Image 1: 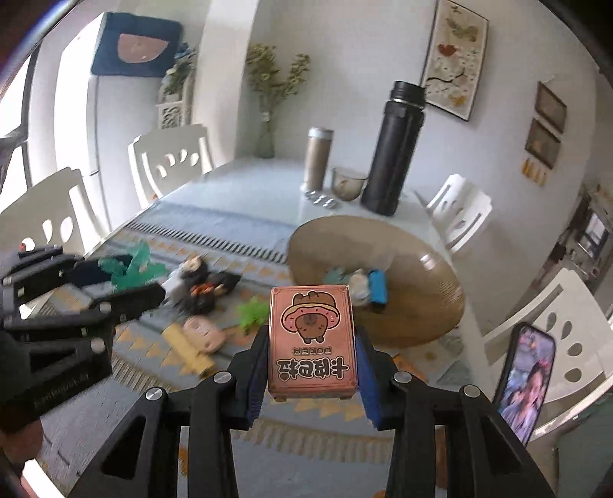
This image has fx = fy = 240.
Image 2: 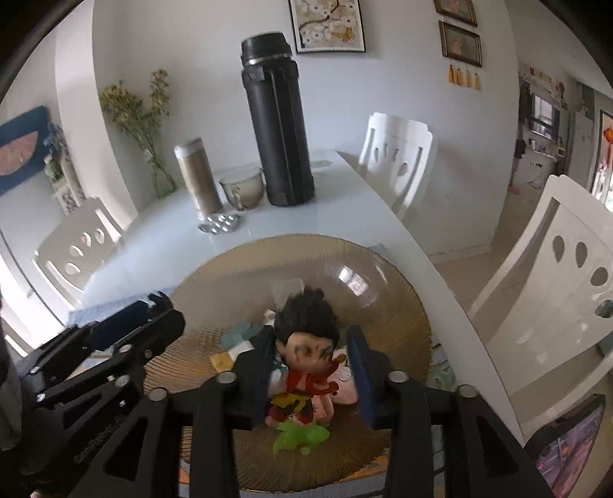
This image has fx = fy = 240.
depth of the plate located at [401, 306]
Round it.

0.20 metres.

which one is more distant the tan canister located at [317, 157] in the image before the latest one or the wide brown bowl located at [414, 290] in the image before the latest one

The tan canister.

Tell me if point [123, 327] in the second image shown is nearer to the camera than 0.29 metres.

Yep.

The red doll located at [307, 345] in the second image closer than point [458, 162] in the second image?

Yep.

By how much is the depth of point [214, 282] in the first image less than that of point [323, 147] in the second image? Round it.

0.53 metres.

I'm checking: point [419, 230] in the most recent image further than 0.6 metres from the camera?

Yep.

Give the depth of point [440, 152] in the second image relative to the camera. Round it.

0.86 metres.

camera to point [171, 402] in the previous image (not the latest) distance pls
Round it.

0.06 metres.

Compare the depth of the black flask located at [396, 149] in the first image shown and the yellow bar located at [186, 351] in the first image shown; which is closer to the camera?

The yellow bar.

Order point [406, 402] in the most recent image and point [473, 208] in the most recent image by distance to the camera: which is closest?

Point [406, 402] in the most recent image.

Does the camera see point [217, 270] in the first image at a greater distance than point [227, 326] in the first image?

Yep.

